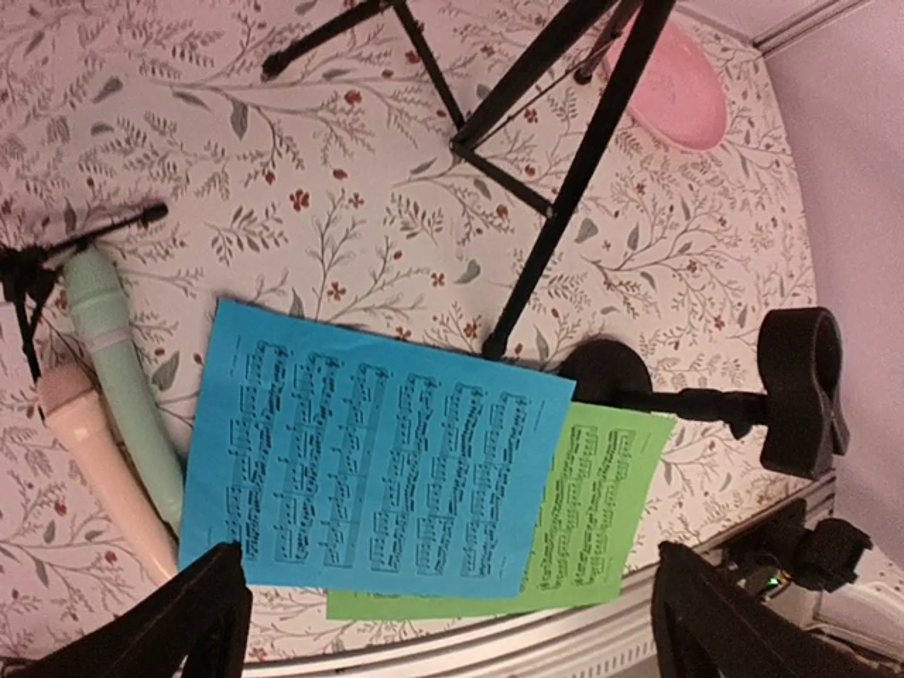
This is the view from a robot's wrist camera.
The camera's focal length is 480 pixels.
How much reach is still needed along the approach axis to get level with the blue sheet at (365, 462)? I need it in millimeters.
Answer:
221 mm
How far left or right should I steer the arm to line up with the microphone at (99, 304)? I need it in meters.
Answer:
0.240 m to the left
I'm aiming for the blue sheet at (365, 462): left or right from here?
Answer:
left
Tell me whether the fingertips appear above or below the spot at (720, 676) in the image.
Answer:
above
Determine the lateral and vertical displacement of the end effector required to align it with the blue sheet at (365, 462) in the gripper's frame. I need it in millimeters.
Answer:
66 mm to the left, 160 mm down
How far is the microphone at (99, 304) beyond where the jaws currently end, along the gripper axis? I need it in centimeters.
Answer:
19.0 cm
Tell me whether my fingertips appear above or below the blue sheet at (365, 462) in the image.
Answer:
below
